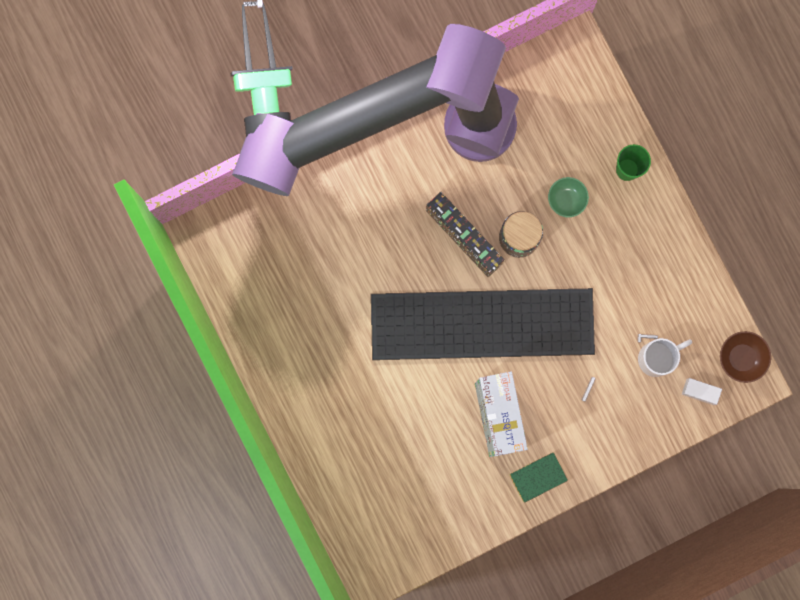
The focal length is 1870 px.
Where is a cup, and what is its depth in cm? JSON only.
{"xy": [632, 162], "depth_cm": 367.1}
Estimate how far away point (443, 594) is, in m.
4.273
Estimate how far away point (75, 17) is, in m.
4.394
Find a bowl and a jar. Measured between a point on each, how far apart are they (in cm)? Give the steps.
Bowl: pixel (745, 357), depth ≈ 363.7 cm
Jar: pixel (520, 234), depth ≈ 354.7 cm
Gap in the image plane ≈ 50.4 cm
Depth gap = 363.7 − 354.7 = 9.0 cm
Total distance = √(gap in the image plane² + depth gap²) = √(50.4² + 9.0²) = 51.2 cm
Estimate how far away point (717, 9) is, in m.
4.398
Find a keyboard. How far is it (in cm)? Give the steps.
Location: (482, 324)
Edge pixels: (371, 327), (593, 321)
Size in pixels = √((593 − 371)² + (327 − 321)²) = 222 px
Real size ≈ 43.2 cm
Distance = focal length × real size ÷ size in pixels = 1870 × 43.2 ÷ 222 = 363.9 cm
